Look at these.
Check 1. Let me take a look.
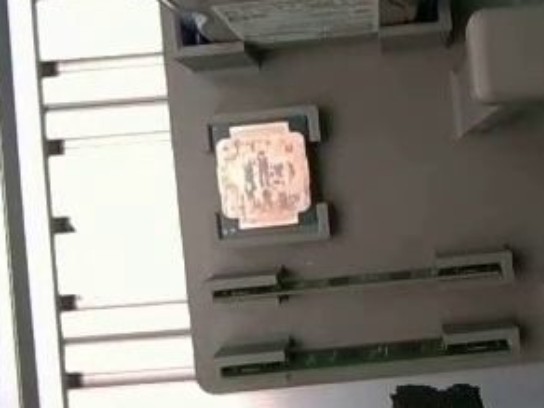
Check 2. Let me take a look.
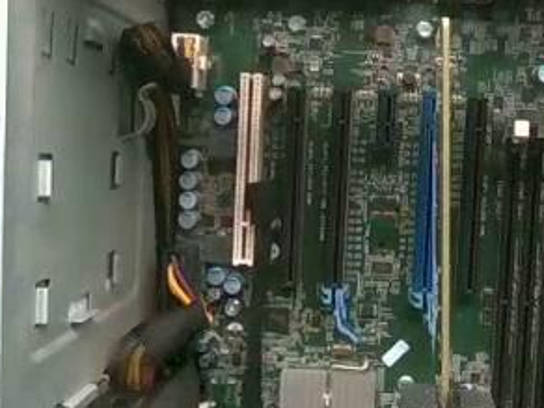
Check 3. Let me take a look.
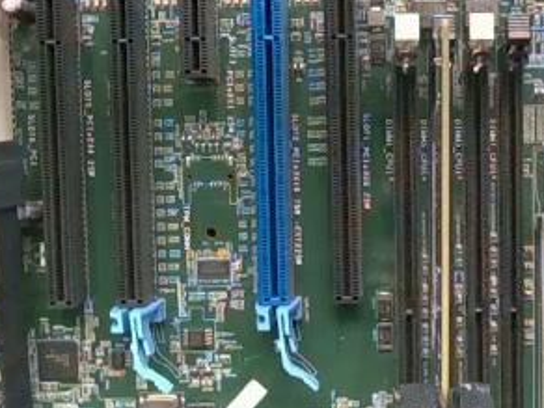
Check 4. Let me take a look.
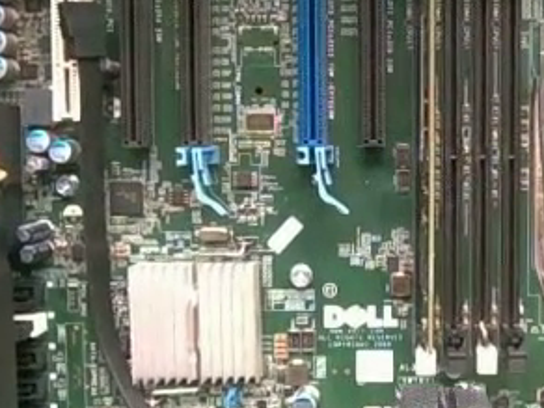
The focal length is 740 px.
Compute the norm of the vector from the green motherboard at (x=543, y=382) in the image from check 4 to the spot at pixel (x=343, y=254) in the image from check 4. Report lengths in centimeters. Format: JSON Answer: {"value_cm": 8.6}
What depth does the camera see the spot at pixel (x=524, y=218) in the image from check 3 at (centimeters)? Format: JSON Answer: {"value_cm": 20.8}
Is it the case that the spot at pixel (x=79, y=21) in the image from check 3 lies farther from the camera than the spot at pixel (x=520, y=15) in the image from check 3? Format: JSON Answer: {"value": true}
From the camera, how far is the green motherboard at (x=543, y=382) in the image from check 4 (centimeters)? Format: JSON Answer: {"value_cm": 25.4}
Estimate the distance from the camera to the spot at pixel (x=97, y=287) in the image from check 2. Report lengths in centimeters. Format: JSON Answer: {"value_cm": 28.3}
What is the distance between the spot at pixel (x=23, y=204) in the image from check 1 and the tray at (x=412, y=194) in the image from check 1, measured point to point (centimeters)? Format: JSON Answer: {"value_cm": 19.9}
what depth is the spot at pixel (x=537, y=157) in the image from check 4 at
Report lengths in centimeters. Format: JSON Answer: {"value_cm": 24.7}
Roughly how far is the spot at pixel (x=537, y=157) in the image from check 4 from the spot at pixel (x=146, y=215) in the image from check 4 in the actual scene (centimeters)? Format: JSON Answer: {"value_cm": 14.0}
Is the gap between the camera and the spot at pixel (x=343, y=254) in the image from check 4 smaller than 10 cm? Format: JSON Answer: {"value": false}
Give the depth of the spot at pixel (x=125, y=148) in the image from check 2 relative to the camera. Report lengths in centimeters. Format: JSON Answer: {"value_cm": 30.4}
